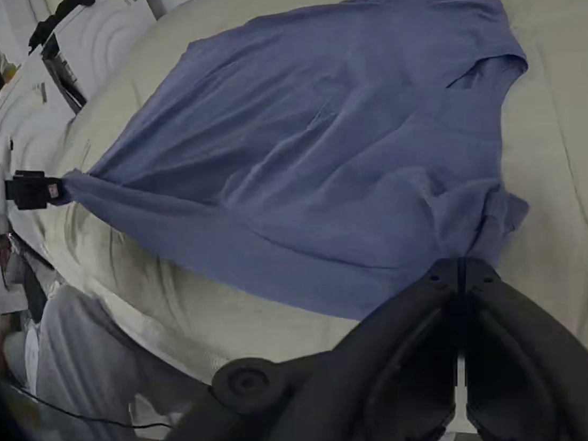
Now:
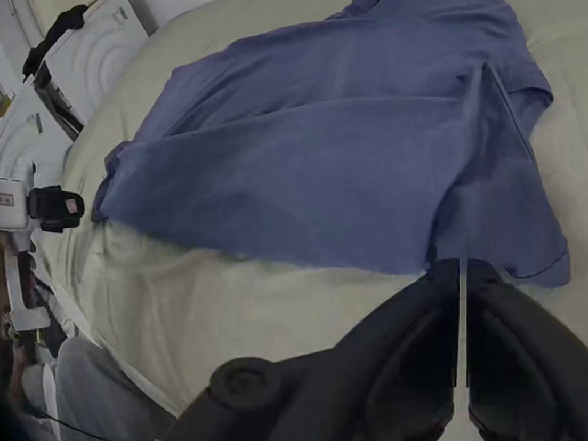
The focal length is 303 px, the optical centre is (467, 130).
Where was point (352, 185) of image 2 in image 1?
[361, 118]
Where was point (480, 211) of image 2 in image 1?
[462, 136]
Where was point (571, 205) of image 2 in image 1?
[537, 141]
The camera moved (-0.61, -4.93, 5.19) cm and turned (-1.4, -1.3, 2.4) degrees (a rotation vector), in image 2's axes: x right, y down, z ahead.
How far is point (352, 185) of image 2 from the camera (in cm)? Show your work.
Same point in image 1: (361, 118)
Lens distortion: too large to triangulate
Estimated depth: about 19.3 cm
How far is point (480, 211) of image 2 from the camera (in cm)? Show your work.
Same point in image 1: (462, 136)
Lens distortion: small
Corrected for the turn = (462, 136) rotated by (1.4, 1.3, -2.4) degrees = (469, 129)
Parallax in y = 129 - 211 = -82 px
Pixels from centre = 129 - 130 = -1 px
Depth = (focal length * move down - pixels from centre * move ahead) / parallax = (303 * (-4.93) - (-1) * 5.19) / (-82) = (-1493.79 - (-5.19)) / (-82) = -1488.6 / (-82) = 18.2 cm
